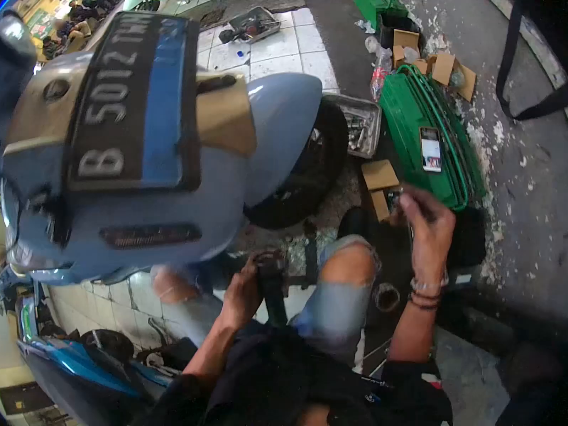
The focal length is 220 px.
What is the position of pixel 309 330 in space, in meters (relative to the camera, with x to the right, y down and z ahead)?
(0.062, 0.267, 0.444)

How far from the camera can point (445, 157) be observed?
1.985 ft

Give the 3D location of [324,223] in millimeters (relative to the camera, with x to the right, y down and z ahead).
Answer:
(167, 44, 901)

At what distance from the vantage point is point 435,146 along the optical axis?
1.988ft

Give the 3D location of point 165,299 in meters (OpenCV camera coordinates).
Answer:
(-0.283, 0.211, 0.443)

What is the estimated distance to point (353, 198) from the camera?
890 millimetres

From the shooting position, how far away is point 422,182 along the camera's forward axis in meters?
0.673

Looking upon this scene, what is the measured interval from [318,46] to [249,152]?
1.145 m

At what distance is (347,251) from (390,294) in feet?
1.818

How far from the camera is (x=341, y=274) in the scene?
1.186ft

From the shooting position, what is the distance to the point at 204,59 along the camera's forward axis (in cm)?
116.4

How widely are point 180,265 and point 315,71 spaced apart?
110.4 centimetres

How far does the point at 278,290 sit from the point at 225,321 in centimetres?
10.6

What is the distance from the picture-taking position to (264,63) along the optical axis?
41.75 inches

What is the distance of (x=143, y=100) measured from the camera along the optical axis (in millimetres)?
164

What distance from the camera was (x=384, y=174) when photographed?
0.825m

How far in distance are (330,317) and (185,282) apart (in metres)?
0.329

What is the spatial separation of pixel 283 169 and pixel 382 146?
66.4cm
